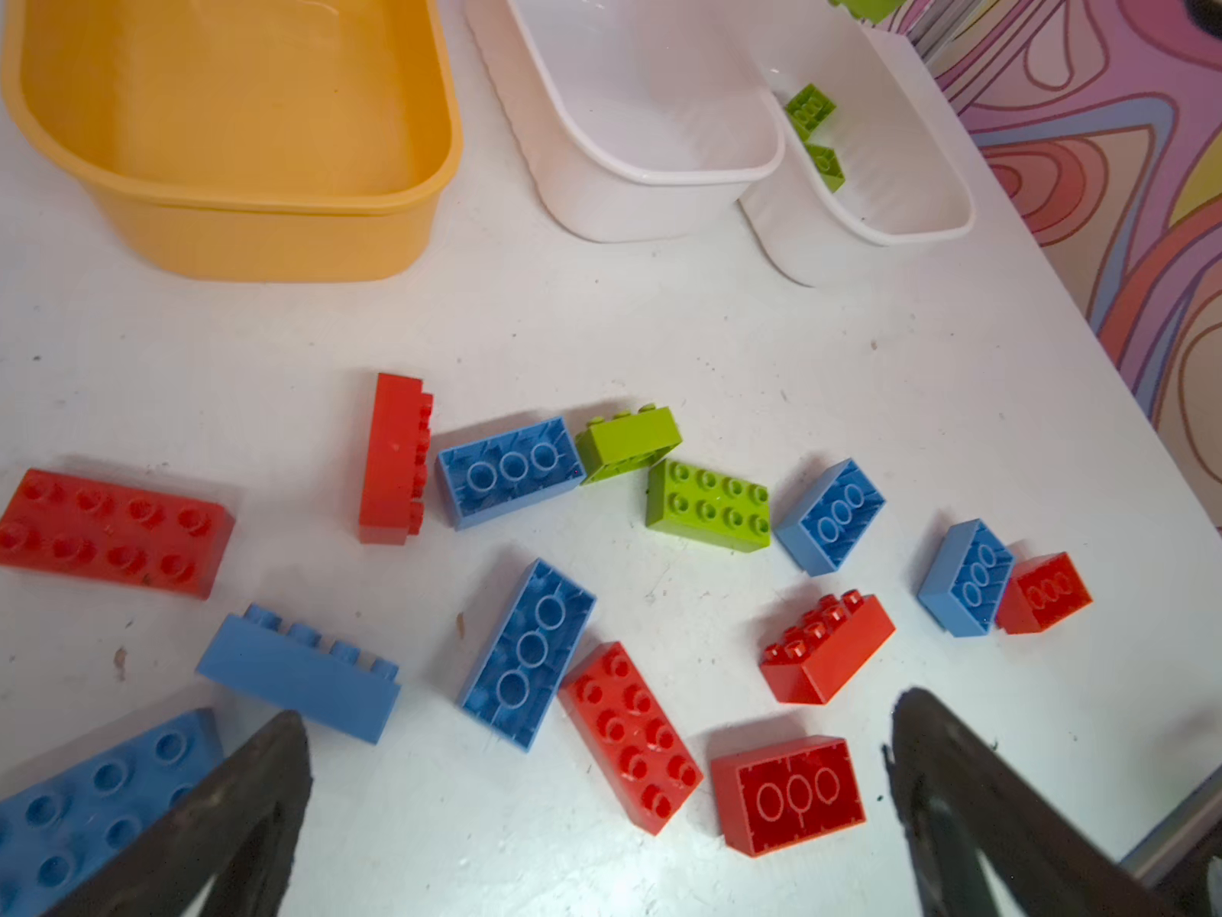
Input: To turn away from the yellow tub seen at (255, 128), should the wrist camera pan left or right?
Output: right
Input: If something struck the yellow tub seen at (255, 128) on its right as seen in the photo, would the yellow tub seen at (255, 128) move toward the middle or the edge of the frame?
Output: the edge
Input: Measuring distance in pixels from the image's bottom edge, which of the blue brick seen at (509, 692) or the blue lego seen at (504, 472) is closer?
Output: the blue brick
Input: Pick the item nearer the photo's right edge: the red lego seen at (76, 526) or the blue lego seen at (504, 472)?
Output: the blue lego
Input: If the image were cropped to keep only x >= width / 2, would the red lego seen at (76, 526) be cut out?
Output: yes
